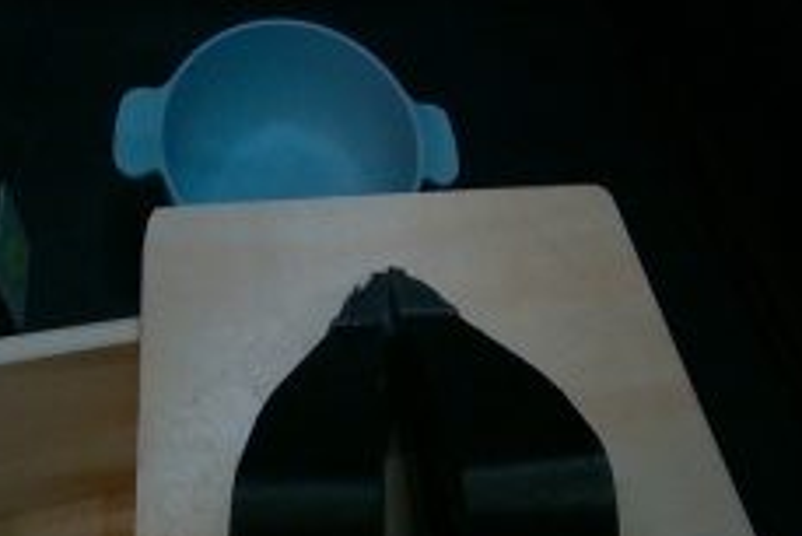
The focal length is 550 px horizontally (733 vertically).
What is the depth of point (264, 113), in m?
0.308
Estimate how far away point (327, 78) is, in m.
0.305
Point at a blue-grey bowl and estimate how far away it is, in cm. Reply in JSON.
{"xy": [274, 127], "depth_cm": 31.2}
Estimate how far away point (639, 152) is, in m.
0.392
